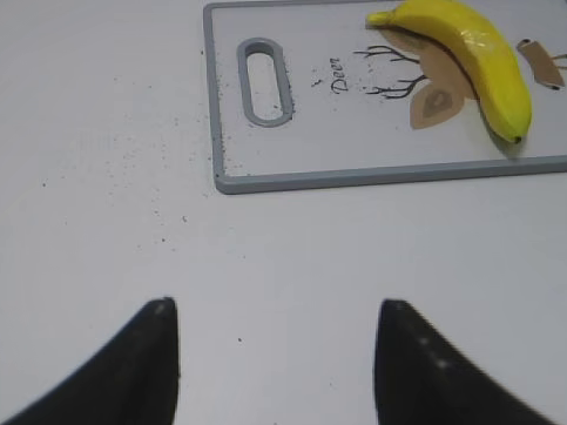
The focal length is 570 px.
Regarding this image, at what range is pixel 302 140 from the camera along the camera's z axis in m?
0.445

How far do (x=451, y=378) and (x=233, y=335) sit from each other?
27.6 centimetres

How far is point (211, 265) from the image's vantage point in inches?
15.04

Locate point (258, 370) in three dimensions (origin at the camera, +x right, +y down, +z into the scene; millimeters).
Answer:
(-15, 92, 341)

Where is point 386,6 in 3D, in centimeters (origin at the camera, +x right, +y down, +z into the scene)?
(9.8, -19.6, 54.7)

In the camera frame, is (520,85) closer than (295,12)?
Yes

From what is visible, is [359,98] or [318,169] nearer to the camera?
[318,169]

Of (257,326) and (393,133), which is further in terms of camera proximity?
(393,133)

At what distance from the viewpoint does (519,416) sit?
8.0 cm

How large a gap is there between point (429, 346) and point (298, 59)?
434mm

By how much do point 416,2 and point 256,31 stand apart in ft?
0.470

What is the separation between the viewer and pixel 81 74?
1.615ft

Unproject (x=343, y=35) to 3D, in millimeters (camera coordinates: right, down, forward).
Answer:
(54, -161, 522)

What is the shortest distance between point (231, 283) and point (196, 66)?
0.219 metres

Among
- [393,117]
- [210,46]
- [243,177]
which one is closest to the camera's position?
[243,177]

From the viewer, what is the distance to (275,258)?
386 mm

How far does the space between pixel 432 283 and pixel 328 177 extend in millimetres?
105

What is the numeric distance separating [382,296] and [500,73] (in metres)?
0.201

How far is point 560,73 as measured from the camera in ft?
1.616

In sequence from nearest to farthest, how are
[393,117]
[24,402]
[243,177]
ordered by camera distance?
1. [24,402]
2. [243,177]
3. [393,117]

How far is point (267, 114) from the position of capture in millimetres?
463

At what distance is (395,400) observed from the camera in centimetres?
10.8

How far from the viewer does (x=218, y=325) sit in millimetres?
357
